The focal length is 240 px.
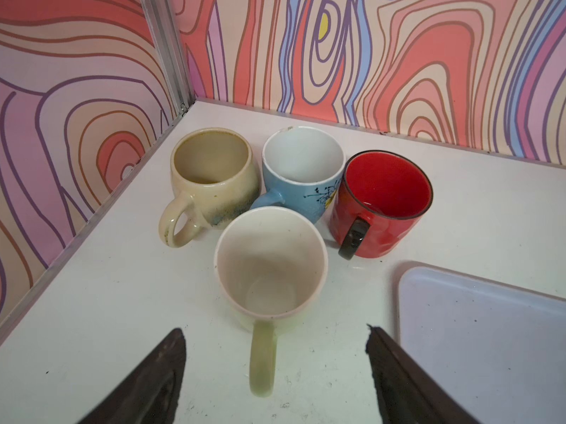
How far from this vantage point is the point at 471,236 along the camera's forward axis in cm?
31.4

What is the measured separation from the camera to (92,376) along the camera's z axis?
0.210 meters

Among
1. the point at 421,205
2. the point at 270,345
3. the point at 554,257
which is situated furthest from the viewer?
the point at 554,257

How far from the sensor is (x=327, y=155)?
0.825 ft

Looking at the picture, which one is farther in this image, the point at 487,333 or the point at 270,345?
the point at 487,333

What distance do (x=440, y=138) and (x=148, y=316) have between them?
0.530m

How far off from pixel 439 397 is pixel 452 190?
0.371 metres

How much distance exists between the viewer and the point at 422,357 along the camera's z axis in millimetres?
230

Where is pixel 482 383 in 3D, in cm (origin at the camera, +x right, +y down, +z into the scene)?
(18.0, 14.5, 22.2)

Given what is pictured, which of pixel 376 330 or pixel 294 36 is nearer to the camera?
pixel 376 330

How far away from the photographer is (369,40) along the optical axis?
1.205 ft

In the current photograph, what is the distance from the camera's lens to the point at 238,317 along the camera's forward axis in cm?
15.9

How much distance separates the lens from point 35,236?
286mm

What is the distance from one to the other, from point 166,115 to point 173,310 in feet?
1.257

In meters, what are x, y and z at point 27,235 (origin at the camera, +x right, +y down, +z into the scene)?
(-0.309, 0.027, 0.277)

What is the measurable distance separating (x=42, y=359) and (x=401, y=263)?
1.238 feet

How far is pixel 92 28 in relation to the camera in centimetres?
29.9
